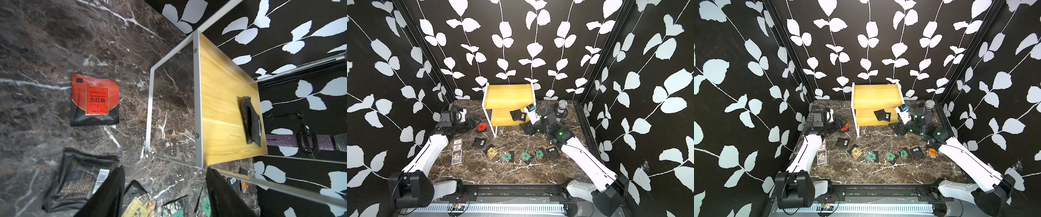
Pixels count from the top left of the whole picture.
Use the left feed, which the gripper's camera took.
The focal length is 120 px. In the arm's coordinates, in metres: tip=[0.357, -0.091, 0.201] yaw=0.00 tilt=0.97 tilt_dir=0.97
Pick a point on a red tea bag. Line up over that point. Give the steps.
Red tea bag: pixel (95, 99)
Where the gripper would land: (108, 155)
Error right in the picture: about -0.037 m
Error up in the picture: about 0.096 m
Picture right, in the arm's axes = (cos(yaw), sin(yaw)) = (cos(0.00), sin(0.00)) = (1.000, 0.000)
Picture up, in the arm's axes = (-sin(yaw), cos(yaw)) = (0.000, 1.000)
Move = error right * picture right + error up * picture up = -0.037 * (1.000, 0.000) + 0.096 * (0.000, 1.000) = (-0.037, 0.096) m
Goal = tip + move = (0.357, -0.091) + (-0.037, 0.096) = (0.320, 0.005) m
Distance to move = sqrt((-0.037)^2 + 0.096^2) = 0.103 m
Lined up before moving (within 0.02 m)? 0.103 >= 0.02, so no
